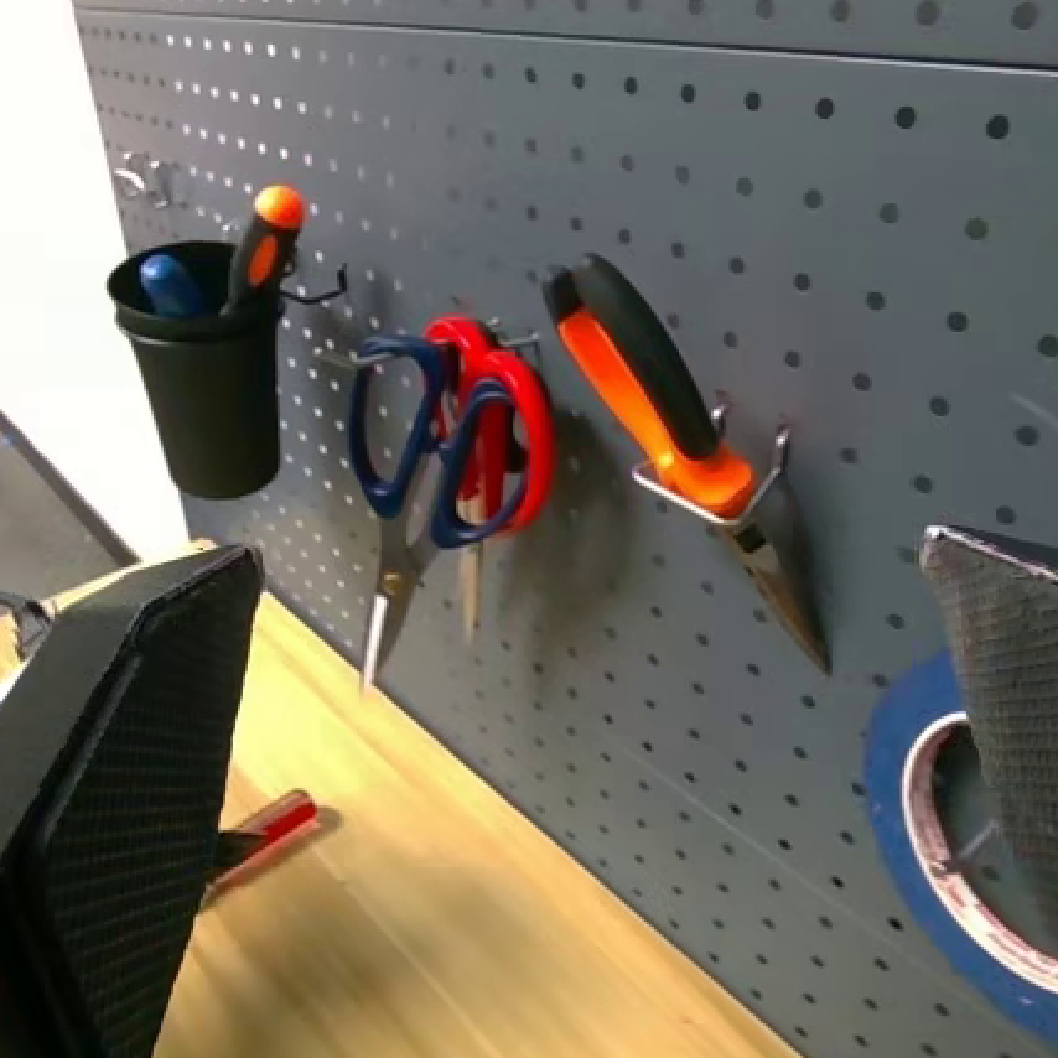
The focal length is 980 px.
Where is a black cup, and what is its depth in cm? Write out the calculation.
Position in the image: (209, 367)
Endpoints: (174, 243), (260, 486)
Span in the image = √((260 - 174)² + (486 - 243)²) = 258 px
True span ≈ 12.5 cm
Distance from the camera = focal length × true span / span in the image = 980 × 12.5 / 258 = 47.5 cm
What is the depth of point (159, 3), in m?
0.542
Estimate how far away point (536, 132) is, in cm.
34.8
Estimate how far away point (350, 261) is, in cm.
47.8
